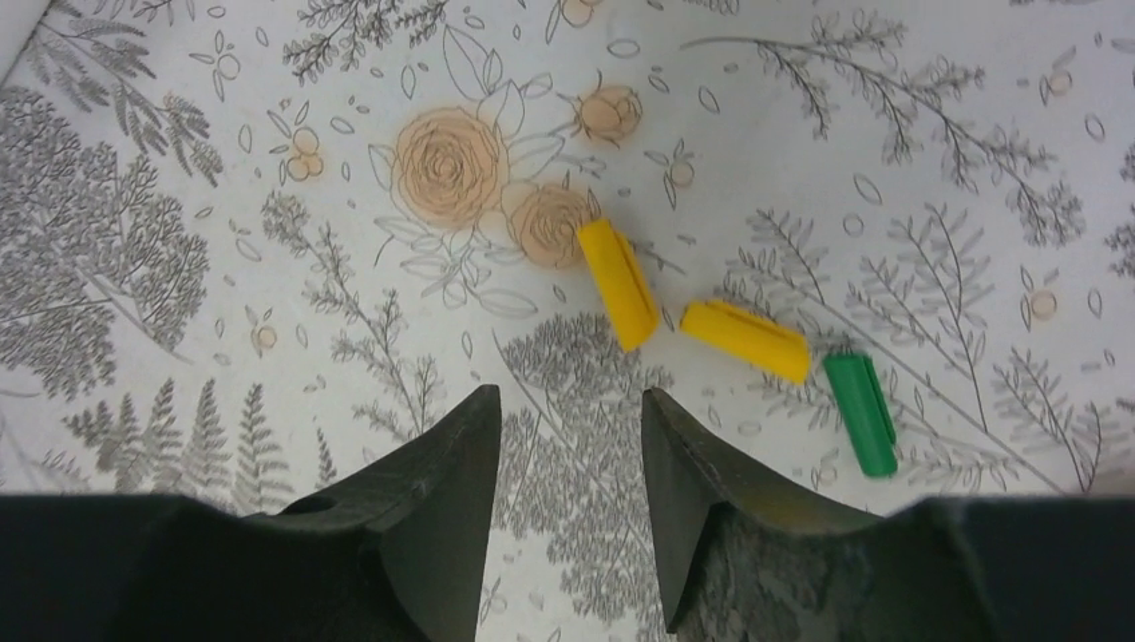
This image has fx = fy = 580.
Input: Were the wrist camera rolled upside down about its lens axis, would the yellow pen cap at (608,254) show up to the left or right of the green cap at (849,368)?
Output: Right
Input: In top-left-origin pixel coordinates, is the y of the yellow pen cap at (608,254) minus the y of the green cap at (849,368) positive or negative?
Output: Negative
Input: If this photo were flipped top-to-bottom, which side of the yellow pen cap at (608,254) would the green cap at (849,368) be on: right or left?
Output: Right
